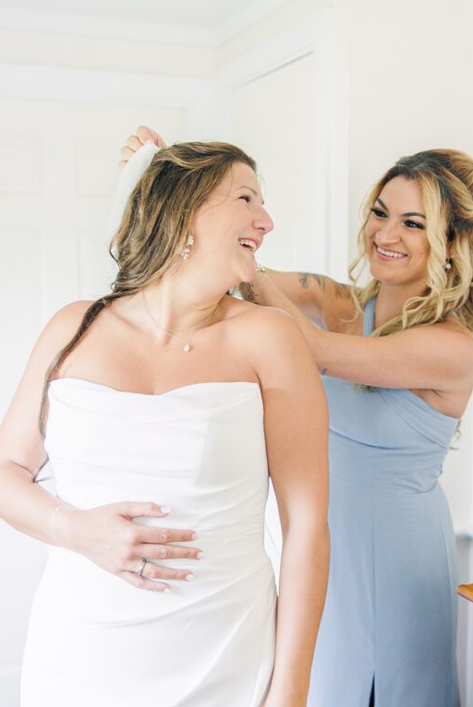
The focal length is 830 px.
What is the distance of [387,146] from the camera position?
7.20ft

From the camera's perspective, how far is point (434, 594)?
187 centimetres

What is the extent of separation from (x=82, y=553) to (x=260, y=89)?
71.7 inches

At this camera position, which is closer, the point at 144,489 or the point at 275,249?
the point at 144,489

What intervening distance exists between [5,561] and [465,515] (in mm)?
1583

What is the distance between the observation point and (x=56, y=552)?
1.32m

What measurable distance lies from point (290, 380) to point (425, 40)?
1328mm

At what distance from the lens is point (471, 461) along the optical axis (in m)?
2.43

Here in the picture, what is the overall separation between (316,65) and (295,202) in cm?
40

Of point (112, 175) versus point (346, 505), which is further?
point (112, 175)

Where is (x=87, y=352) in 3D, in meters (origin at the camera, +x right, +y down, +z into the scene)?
(-0.24, 0.00, 1.32)

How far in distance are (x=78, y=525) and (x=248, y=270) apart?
0.48m

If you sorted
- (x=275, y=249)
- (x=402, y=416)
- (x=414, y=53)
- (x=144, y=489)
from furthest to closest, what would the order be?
(x=275, y=249), (x=414, y=53), (x=402, y=416), (x=144, y=489)

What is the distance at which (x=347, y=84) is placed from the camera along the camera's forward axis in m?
2.14

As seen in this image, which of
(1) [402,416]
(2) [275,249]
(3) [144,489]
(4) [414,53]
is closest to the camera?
(3) [144,489]

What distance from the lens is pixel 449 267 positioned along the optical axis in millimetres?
1784

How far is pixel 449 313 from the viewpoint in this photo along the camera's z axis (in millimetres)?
1796

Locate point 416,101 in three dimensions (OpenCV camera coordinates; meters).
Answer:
(0.48, -0.67, 2.21)

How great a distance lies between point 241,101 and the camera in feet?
9.16

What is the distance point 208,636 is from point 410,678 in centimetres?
76

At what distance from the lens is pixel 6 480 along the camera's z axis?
1.33 metres

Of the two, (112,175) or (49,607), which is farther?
(112,175)

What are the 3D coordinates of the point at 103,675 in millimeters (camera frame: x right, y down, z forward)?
(-202, 491, 1255)
